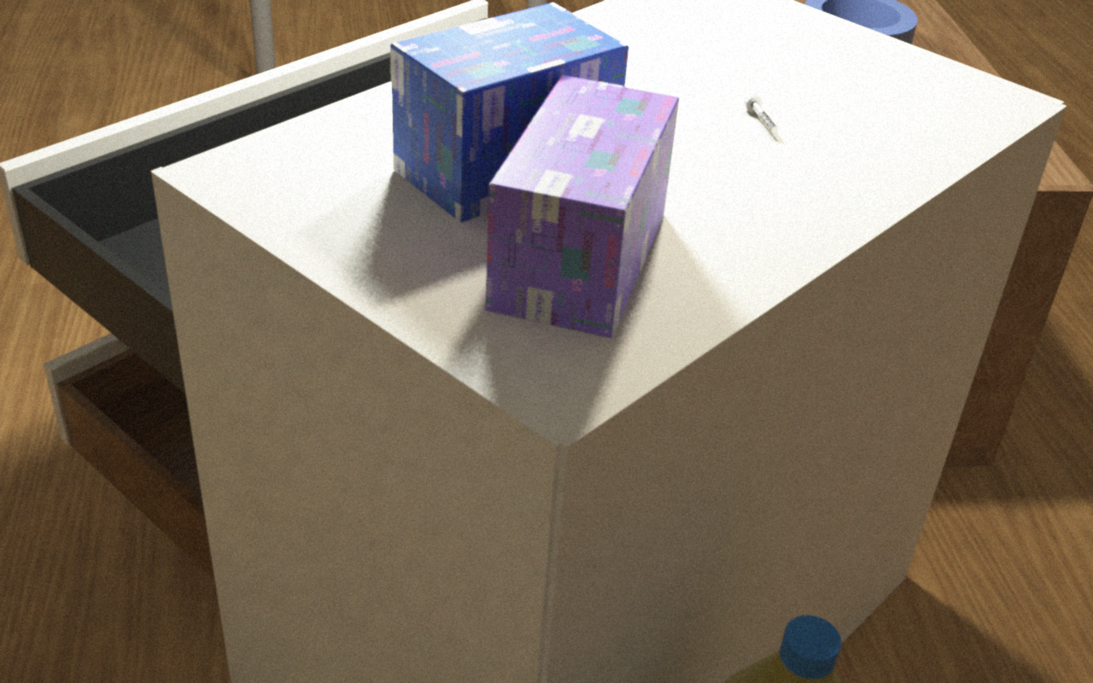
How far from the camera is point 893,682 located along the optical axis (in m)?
1.026

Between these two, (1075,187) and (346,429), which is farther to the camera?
(1075,187)

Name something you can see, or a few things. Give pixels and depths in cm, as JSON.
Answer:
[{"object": "bolt", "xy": [756, 106], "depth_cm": 79.1}]

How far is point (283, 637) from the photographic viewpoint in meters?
0.860

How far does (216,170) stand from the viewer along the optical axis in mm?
706

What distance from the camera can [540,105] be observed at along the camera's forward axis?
0.667 m

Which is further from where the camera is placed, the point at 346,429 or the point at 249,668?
the point at 249,668

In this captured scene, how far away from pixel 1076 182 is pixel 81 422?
0.851 m

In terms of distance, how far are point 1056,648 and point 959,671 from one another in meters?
0.096

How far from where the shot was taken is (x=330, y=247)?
65.1 cm

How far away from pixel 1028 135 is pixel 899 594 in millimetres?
464

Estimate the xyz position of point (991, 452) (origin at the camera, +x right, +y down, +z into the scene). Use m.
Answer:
(0.439, 0.109, 1.231)

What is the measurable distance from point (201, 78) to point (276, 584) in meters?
1.173

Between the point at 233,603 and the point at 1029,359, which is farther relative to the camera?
the point at 1029,359

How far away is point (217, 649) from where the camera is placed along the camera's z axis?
1.014m

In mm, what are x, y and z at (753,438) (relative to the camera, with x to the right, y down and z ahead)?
(115, 54, 694)

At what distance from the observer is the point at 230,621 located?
0.922m

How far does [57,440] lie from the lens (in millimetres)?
1198
